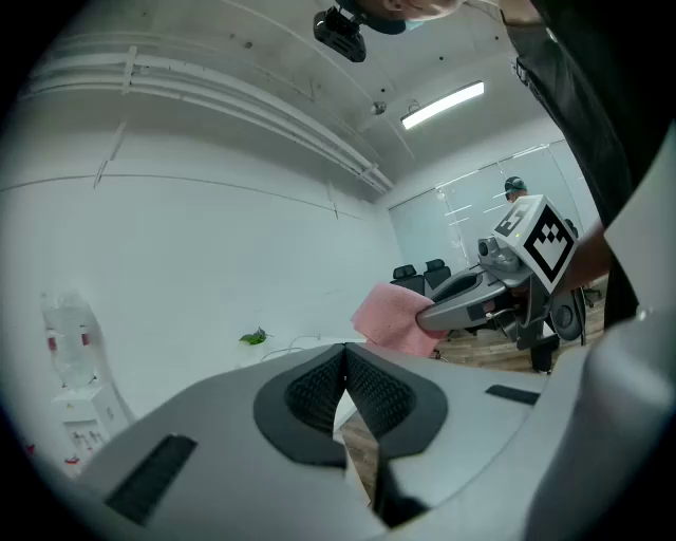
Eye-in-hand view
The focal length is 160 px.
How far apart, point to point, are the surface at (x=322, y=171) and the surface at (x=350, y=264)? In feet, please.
~5.3 ft
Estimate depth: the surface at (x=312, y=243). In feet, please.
~5.8 ft
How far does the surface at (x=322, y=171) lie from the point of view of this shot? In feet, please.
~7.8 ft
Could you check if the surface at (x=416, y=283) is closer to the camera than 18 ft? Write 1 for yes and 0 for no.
1
